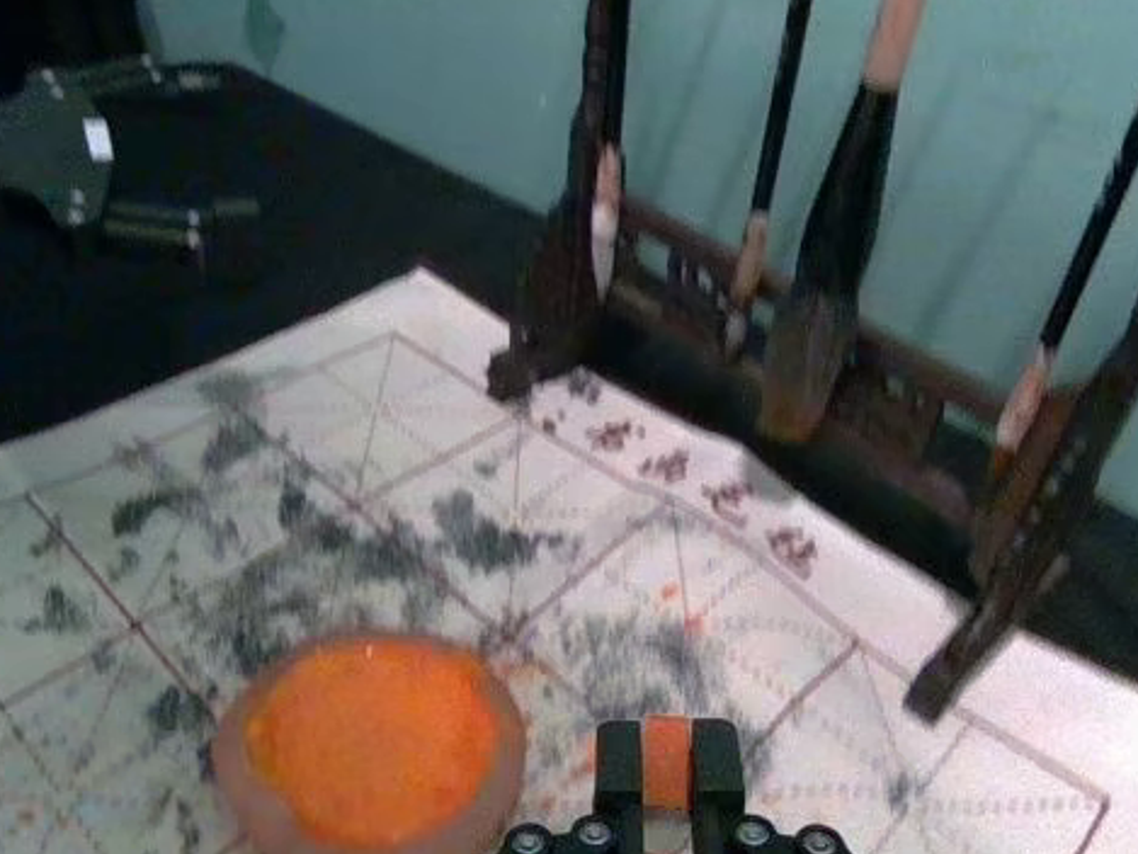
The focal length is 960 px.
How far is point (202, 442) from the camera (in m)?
0.44
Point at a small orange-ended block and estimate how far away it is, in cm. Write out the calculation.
Pixel: (666, 733)
Edges: (667, 716), (667, 809)
Size in the image = 809 - 716 = 93 px
Physical size: about 1.4 cm
Distance from the camera = focal length * physical size / size in the image = 960 * 1.4 / 93 = 14.5 cm
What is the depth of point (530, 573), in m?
0.40
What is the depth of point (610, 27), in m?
0.38
